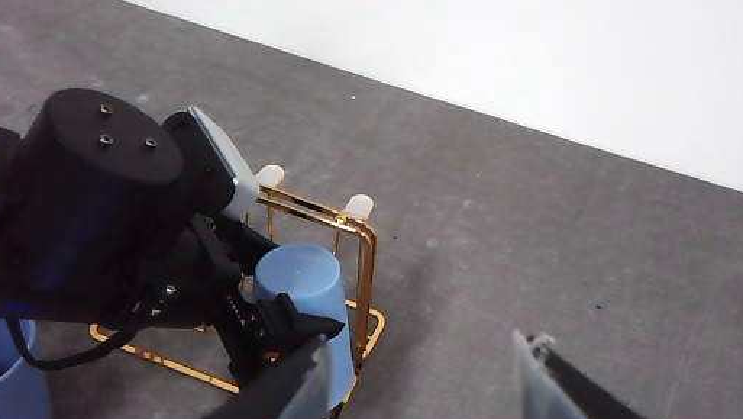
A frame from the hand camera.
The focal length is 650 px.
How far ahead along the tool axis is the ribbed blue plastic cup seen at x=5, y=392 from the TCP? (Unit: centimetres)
The ribbed blue plastic cup seen at x=5, y=392 is 23.0 cm ahead.
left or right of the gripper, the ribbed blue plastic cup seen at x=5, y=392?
Left, no doubt.
